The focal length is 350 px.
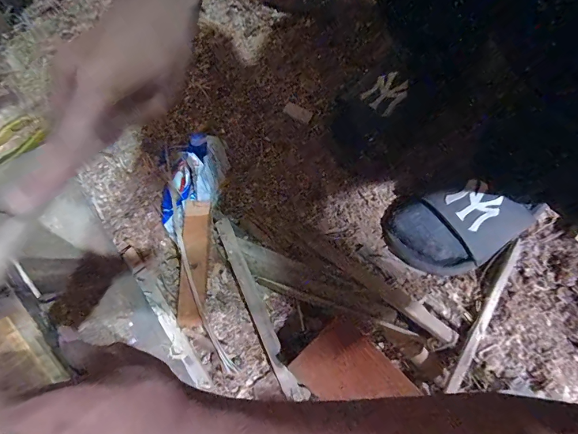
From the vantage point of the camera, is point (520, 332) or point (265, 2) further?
point (265, 2)

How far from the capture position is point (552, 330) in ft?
1.469

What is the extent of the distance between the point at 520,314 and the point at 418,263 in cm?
12.9

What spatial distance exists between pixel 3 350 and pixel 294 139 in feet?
1.274

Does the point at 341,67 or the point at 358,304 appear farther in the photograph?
the point at 341,67

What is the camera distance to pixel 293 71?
1.738ft

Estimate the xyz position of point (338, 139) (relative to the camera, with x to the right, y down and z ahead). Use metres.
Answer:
(0.067, -0.106, 0.482)

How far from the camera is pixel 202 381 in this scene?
0.400 meters

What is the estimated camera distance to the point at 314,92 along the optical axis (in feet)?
1.690

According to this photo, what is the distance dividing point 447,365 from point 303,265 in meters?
0.203

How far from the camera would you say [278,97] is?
0.516 m

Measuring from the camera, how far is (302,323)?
424mm

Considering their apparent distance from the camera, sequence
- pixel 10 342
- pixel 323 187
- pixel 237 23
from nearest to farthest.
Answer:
pixel 10 342 → pixel 323 187 → pixel 237 23

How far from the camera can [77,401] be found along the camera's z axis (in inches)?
7.39

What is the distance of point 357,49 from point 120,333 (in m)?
0.498

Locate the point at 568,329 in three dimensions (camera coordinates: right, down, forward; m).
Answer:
(0.339, 0.137, 0.454)

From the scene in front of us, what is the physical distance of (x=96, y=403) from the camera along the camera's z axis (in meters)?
0.190

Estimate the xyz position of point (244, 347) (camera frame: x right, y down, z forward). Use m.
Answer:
(-0.055, 0.159, 0.421)

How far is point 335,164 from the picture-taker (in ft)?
1.583

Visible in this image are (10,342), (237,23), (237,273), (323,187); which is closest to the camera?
(10,342)

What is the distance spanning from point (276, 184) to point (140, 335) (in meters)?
0.255

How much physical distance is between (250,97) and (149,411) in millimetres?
438

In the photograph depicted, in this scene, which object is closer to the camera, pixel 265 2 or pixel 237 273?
pixel 237 273
